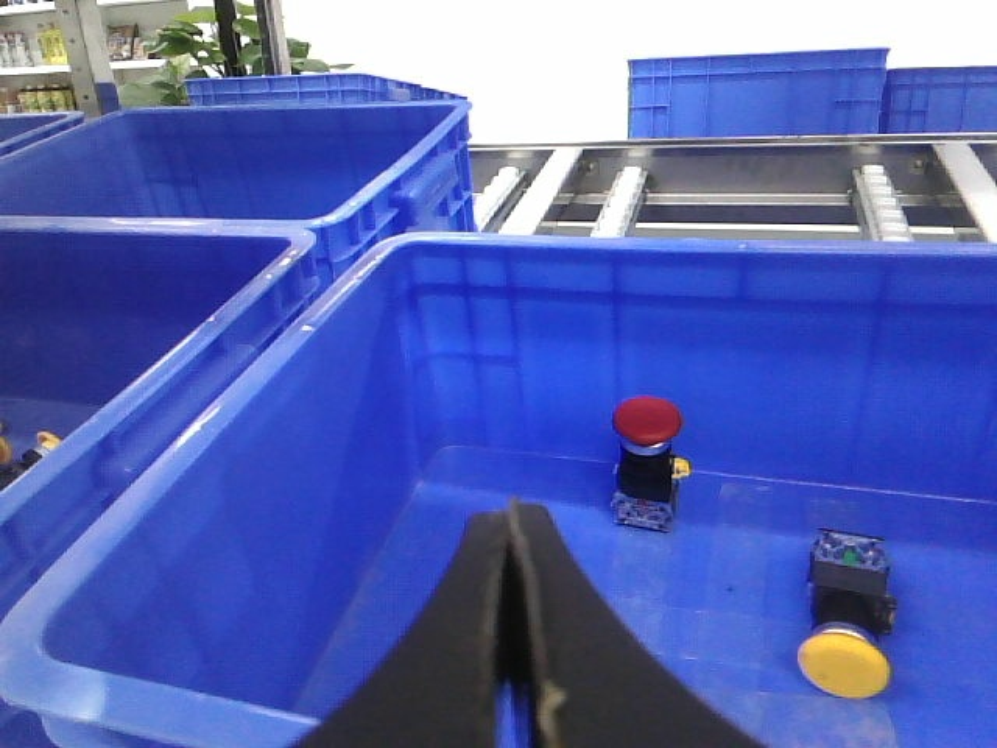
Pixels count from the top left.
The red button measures 36 mm across.
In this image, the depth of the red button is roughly 414 mm.
